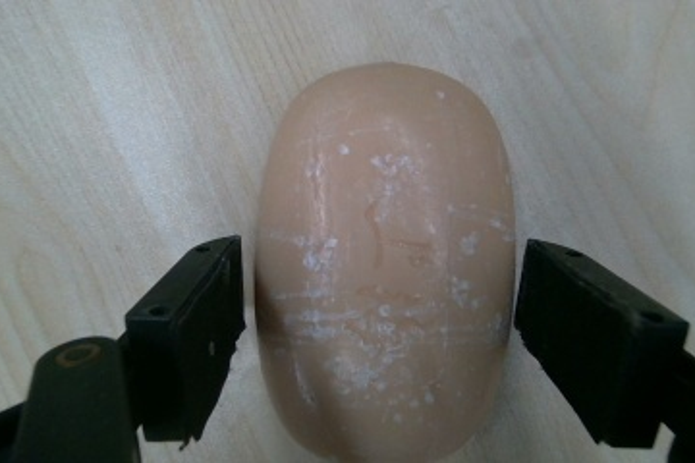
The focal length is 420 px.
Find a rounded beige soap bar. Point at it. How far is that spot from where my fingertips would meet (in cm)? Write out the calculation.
Where the fingertips would meet: pixel (372, 255), depth ~ 11.2 cm
Rounded beige soap bar: pixel (383, 271), depth ~ 7.3 cm
Ahead = object depth - fingertip depth = 7.3 - 11.2 = -3.9 cm
Right of the fingertips ~ -0.1 cm
Down from the fingertips ~ 0.0 cm
Straight-line distance = sqrt(ahead**2 + right**2 + down**2) = sqrt((-3.9)**2 + (-0.1)**2 + 0.0**2) = 3.9 cm
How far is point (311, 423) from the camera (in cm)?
7.8
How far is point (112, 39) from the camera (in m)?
0.11
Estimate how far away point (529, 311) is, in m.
0.09
